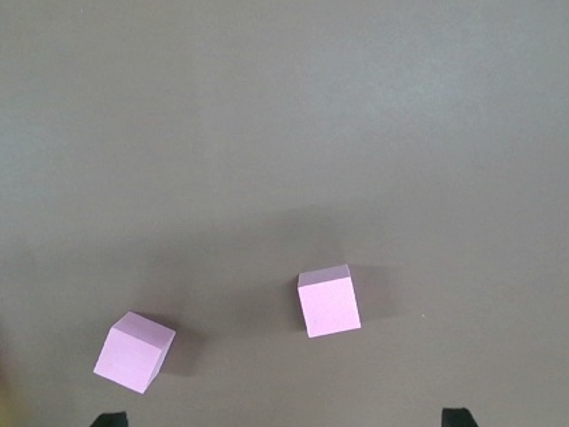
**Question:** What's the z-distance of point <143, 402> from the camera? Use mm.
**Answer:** In this image, the depth of point <143, 402> is roughly 684 mm.

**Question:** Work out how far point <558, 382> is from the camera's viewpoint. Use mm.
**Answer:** The range from the camera to point <558, 382> is 638 mm.

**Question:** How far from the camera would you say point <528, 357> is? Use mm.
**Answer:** The z-distance from the camera to point <528, 357> is 638 mm.

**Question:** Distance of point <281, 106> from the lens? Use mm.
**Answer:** As far as I can tell, point <281, 106> is 622 mm from the camera.

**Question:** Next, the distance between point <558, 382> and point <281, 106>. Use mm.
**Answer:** distance from point <558, 382> to point <281, 106> is roughly 484 mm

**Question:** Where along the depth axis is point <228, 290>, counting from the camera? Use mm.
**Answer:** From where the picture was taken, point <228, 290> is about 655 mm away.

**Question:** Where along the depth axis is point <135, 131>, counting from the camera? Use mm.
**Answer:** Looking through the camera, point <135, 131> is about 638 mm away.

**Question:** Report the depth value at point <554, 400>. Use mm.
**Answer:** The range from the camera to point <554, 400> is 642 mm.

